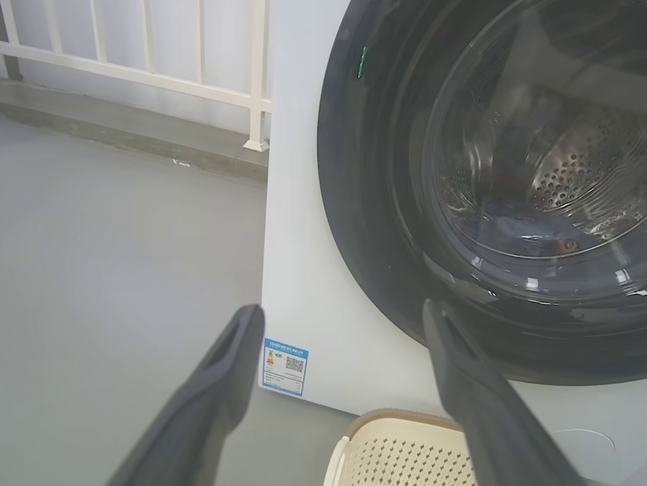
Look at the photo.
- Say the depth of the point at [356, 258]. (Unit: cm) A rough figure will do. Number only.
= 40
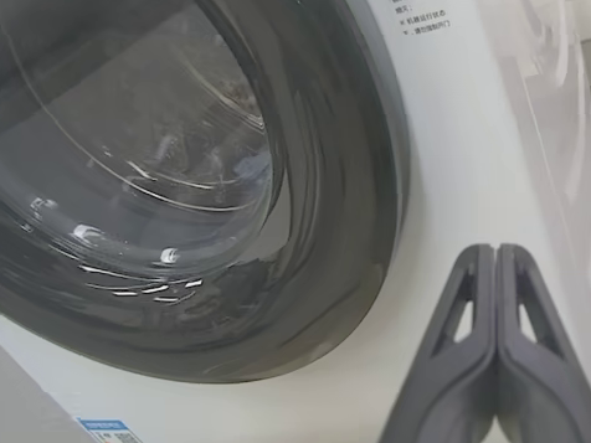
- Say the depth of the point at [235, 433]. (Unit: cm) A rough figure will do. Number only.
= 69
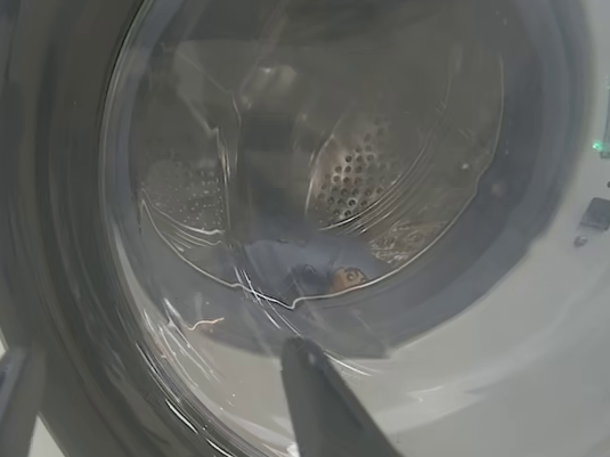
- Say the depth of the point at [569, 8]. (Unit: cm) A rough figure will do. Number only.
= 40
